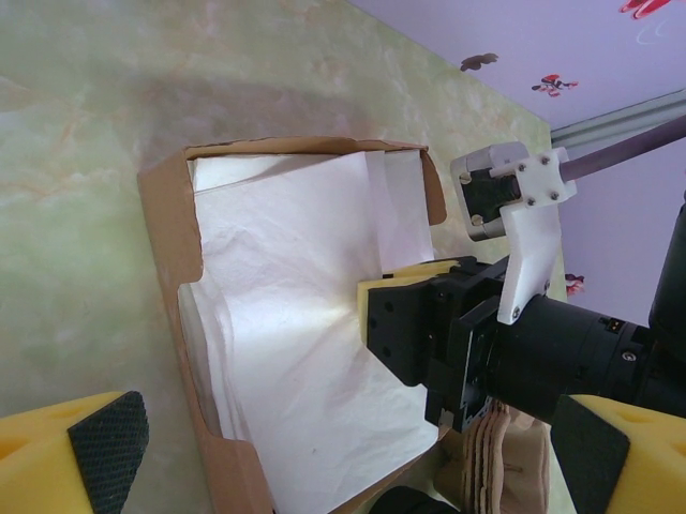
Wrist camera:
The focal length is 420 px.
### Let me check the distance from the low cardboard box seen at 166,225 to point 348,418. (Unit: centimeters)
15.2 centimetres

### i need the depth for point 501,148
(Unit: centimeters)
18.0 centimetres

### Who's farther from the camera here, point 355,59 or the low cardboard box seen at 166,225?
point 355,59

